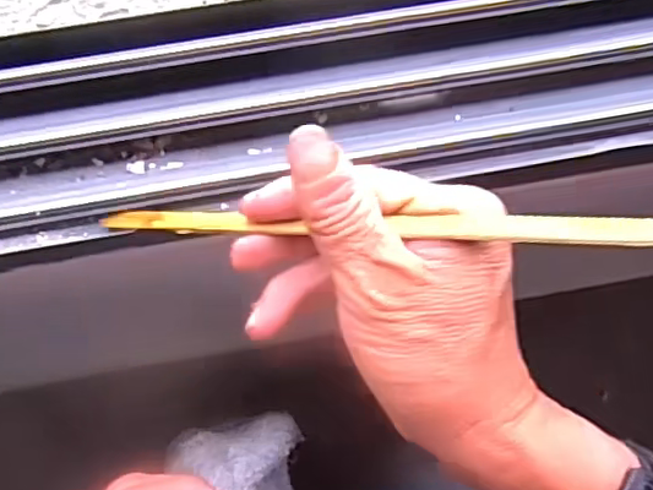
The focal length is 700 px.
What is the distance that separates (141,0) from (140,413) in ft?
4.38

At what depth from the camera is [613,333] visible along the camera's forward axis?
1.38 m

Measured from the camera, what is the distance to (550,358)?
4.471 ft

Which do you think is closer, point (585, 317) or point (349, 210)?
point (349, 210)

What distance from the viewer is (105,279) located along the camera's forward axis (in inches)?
58.58

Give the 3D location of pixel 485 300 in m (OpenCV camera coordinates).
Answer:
(0.055, 0.019, 0.250)

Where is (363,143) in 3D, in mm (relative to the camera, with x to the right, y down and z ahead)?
(18, -49, 343)

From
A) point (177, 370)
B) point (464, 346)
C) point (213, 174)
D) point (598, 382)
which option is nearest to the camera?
point (464, 346)

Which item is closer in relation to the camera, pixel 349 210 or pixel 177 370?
pixel 349 210

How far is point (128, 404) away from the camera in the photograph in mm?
1542

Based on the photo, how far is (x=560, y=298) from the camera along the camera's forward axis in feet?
4.56

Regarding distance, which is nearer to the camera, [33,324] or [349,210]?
[349,210]

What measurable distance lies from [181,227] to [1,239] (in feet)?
0.29

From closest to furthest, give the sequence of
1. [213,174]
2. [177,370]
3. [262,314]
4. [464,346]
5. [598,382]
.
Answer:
[464,346], [262,314], [213,174], [598,382], [177,370]

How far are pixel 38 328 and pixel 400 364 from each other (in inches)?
53.42

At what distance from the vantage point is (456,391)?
249mm

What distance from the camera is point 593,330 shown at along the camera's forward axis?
1380 mm

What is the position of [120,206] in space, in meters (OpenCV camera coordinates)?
(-0.096, -0.018, 0.324)

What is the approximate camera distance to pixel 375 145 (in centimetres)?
34.3

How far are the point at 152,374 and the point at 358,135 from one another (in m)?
1.31

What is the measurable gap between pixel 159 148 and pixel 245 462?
168mm

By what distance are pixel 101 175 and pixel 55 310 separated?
1.21 metres

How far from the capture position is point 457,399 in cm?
24.9
